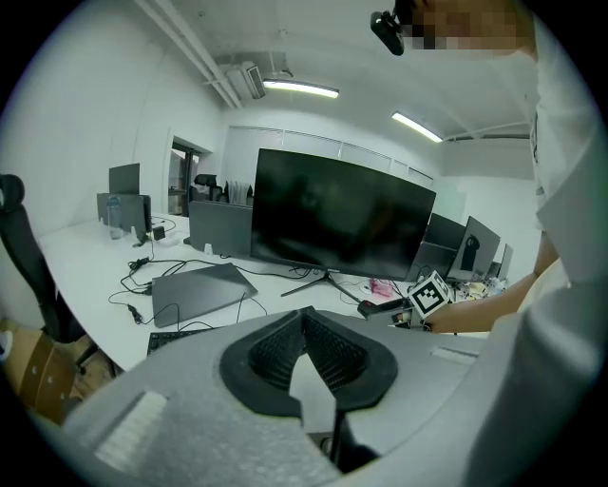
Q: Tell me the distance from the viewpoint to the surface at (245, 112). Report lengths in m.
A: 2.329 metres or so.
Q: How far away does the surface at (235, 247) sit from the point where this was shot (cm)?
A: Around 64.3 centimetres.
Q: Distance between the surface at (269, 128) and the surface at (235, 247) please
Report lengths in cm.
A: The distance is about 304.6 centimetres.
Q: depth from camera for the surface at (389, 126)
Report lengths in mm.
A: 2497 millimetres, roughly.
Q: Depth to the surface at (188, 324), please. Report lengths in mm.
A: About 274 millimetres from the camera.
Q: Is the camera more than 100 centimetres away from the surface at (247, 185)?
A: yep
